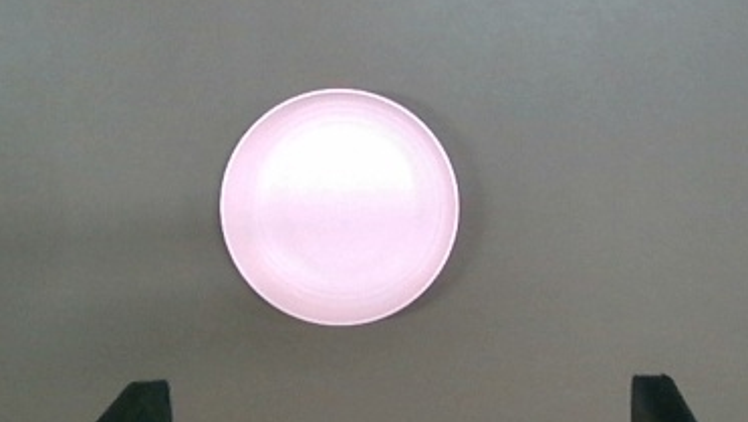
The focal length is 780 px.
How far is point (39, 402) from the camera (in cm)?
67.2
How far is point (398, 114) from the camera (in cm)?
65.0
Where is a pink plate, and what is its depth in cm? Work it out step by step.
Location: (339, 190)
Edge pixels: (220, 206), (458, 206)
Size in the image = 458 - 220 = 238 px
Actual size ~ 19.8 cm
Distance from the camera = focal length * actual size / size in the image = 780 * 19.8 / 238 = 64.9 cm
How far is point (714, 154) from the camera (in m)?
0.67
